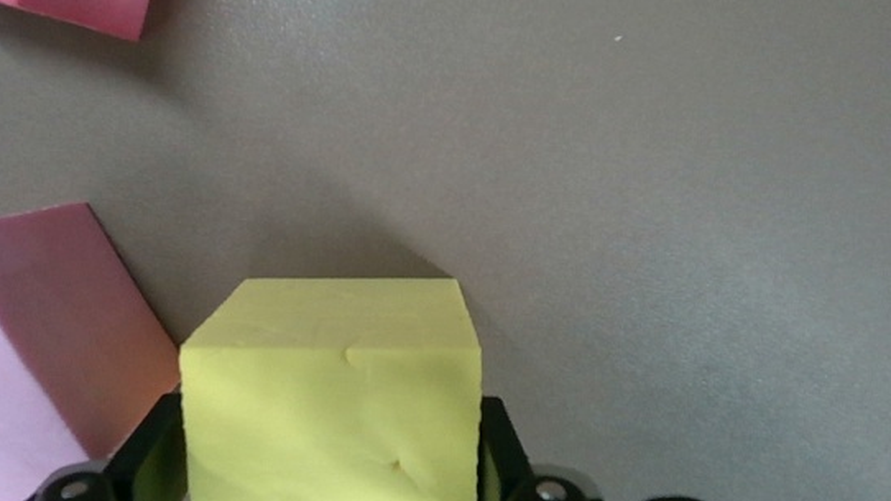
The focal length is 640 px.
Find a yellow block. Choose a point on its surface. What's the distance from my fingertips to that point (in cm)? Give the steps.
Where the fingertips would meet: pixel (330, 444), depth: about 16.4 cm
Yellow block: pixel (329, 419), depth: about 13.0 cm
Forward = object depth - fingertip depth = 13.0 - 16.4 = -3.4 cm
Right of the fingertips: about 0.2 cm
Down from the fingertips: about -1.8 cm
Straight-line distance = sqrt(forward^2 + right^2 + down^2) = sqrt((-3.4)^2 + 0.2^2 + (-1.8)^2) = 3.9 cm
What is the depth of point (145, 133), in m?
0.188
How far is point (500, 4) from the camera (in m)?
0.178
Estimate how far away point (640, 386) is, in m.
0.189
